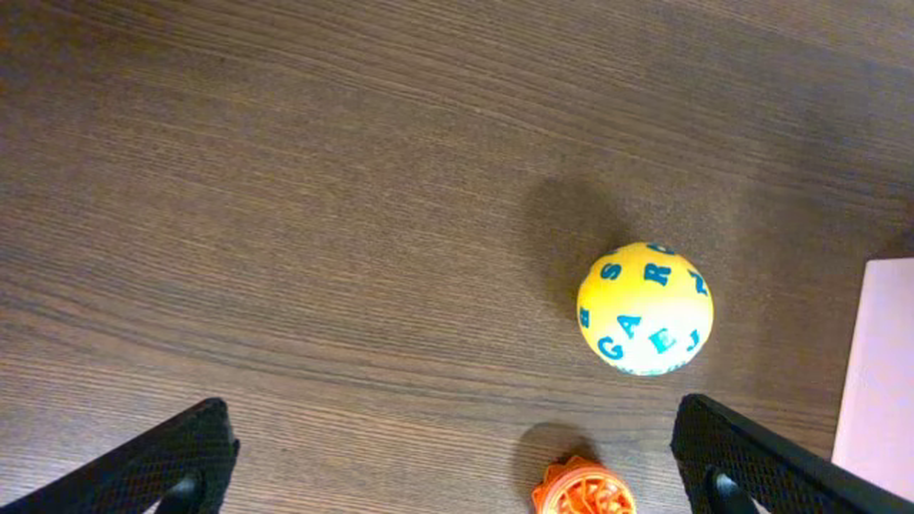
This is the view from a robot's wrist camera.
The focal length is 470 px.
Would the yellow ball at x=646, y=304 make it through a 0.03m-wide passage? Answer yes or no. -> No
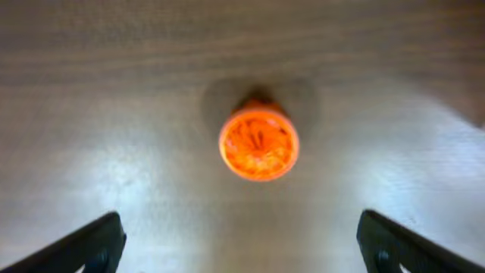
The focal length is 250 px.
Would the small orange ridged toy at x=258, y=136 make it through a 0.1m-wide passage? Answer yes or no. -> Yes
